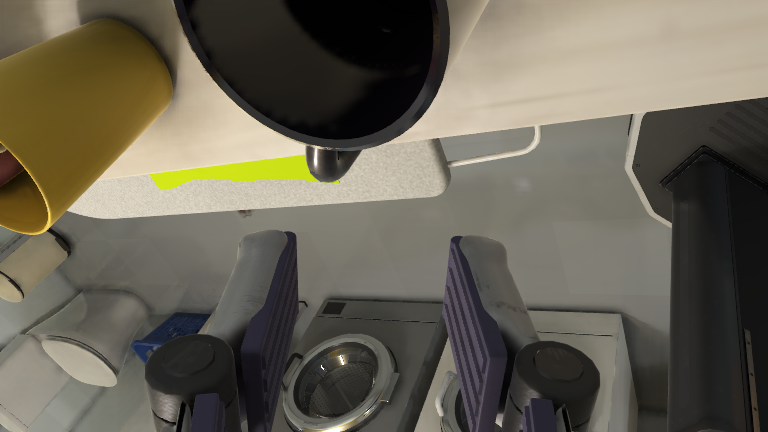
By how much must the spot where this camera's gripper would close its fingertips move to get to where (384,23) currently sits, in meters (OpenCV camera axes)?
(0.003, -0.097, 0.089)

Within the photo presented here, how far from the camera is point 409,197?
78.1cm

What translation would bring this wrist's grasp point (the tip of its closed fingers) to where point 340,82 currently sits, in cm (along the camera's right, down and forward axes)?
(-1.2, -6.7, 5.8)

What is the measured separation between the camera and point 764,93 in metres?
0.207

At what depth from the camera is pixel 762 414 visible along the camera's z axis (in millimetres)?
820

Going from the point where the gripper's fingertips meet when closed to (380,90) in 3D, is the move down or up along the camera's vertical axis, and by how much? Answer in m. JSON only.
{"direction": "up", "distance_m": 0.063}

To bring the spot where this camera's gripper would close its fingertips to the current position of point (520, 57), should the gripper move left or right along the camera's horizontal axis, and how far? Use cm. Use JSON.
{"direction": "right", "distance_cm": 5.8}

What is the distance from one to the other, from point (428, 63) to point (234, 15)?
6.2cm

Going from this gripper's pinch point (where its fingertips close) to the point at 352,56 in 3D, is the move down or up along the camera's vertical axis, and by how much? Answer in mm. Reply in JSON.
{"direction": "up", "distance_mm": 79}

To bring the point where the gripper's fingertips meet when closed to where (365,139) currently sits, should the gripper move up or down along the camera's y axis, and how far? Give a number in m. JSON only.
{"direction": "up", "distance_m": 0.043}

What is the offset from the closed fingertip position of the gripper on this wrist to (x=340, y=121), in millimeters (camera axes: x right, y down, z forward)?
(-11, -51, 42)

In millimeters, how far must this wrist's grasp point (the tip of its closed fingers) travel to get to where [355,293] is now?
2378

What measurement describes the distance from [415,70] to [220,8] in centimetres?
6.3

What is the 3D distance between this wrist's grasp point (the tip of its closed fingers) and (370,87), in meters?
0.085

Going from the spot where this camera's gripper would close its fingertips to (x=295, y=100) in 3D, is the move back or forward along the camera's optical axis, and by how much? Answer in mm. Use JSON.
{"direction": "forward", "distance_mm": 47}

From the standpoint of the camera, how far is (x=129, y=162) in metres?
0.378

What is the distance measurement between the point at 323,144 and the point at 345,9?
7.6 cm

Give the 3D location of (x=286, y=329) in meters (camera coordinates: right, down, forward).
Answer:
(-0.022, 0.026, 0.129)

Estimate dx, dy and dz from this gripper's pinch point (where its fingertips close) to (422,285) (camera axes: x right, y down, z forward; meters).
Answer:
(0.157, 0.257, 2.151)

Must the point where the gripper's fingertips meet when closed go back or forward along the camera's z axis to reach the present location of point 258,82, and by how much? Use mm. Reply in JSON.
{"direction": "forward", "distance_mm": 44}
